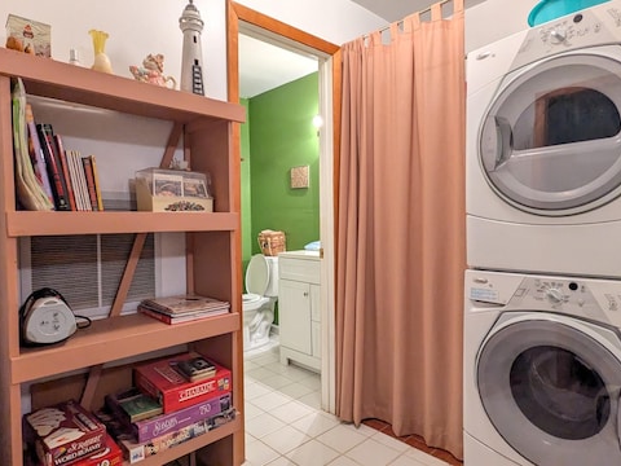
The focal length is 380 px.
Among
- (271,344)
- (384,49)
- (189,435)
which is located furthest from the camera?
(271,344)

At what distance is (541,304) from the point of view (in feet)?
3.91

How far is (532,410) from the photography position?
1238 mm

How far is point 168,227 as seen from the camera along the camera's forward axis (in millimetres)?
1337

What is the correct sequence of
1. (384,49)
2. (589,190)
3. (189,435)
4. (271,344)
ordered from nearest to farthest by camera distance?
(589,190) → (189,435) → (384,49) → (271,344)

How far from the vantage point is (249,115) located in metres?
4.17

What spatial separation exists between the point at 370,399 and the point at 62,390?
1.49m

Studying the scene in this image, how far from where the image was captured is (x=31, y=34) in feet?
3.82

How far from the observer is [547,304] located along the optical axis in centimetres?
118

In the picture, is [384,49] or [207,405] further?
[384,49]

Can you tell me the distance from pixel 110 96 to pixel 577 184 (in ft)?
4.85

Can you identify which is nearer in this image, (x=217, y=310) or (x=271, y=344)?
(x=217, y=310)

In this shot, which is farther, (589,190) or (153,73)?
(153,73)

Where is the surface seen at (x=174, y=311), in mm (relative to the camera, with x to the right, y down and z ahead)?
(-489, 282, 1401)

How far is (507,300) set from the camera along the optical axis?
49.9 inches

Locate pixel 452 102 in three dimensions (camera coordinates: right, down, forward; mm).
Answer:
(660, -603, 1761)

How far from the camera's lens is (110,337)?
4.10 feet

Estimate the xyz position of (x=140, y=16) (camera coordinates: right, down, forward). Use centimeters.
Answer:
(-68, -88, 158)

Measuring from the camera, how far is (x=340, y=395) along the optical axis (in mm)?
2182

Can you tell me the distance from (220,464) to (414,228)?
4.57 feet

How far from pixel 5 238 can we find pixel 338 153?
1593 mm

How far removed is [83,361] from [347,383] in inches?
55.3

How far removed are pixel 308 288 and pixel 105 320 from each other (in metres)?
1.49
